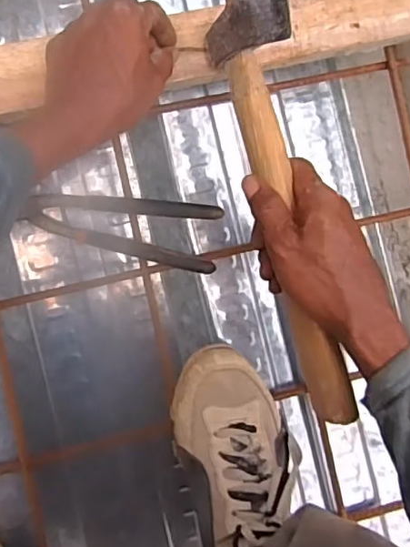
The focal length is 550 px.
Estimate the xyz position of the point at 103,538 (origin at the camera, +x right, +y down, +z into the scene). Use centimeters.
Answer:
(-11.1, 27.4, 61.0)

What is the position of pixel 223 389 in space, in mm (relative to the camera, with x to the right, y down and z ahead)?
(13, 101, 518)

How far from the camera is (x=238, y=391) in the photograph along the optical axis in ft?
1.726

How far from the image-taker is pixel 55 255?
1.829 ft

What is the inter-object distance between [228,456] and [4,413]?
0.683 feet

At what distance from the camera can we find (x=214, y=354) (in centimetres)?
52.0

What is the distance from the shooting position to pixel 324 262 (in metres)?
0.397

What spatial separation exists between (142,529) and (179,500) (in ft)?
0.162

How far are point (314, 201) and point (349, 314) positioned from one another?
82 mm

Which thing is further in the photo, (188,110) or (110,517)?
(110,517)

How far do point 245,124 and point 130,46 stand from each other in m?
0.114

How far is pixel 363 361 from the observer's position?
39.8 cm

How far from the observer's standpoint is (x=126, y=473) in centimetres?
60.7

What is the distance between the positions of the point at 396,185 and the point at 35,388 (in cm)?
45.7

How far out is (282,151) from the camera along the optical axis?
43.3 centimetres

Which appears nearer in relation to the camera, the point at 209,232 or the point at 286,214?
the point at 286,214

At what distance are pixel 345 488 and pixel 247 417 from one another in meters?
0.152

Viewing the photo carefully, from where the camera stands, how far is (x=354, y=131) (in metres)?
0.630

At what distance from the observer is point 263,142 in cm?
42.9

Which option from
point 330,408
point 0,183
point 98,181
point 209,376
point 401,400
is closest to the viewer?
point 0,183

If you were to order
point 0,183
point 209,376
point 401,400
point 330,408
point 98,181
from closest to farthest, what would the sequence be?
point 0,183 < point 401,400 < point 330,408 < point 209,376 < point 98,181

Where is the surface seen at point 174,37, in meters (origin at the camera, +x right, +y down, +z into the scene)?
(-0.026, -0.201, 0.442)
